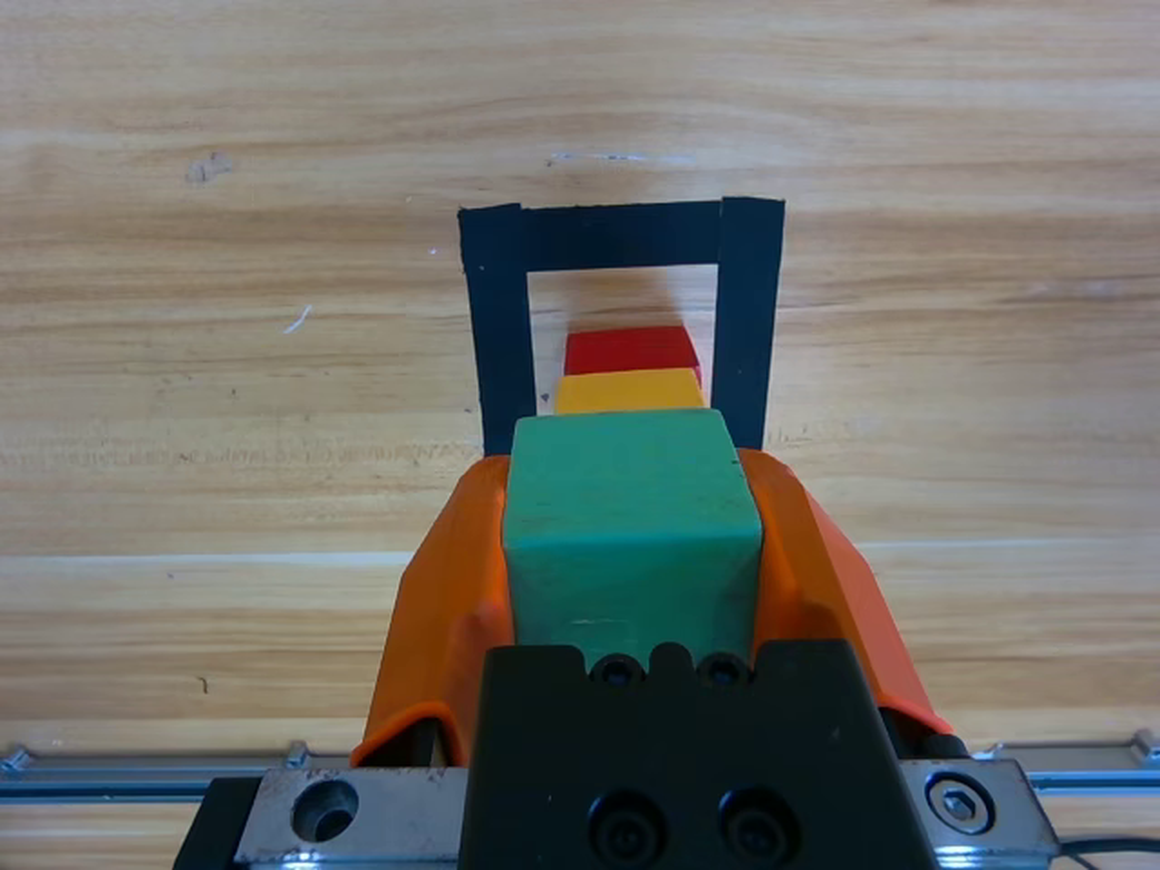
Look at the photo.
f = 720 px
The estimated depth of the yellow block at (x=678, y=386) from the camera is 19.2 centimetres.
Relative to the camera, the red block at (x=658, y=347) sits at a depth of 22.3 centimetres.
